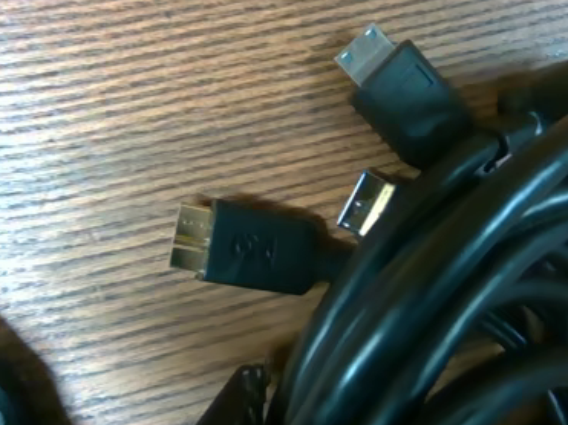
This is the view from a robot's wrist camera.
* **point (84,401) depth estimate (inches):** 3.9
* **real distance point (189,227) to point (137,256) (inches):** 0.5
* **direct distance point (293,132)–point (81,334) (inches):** 2.3
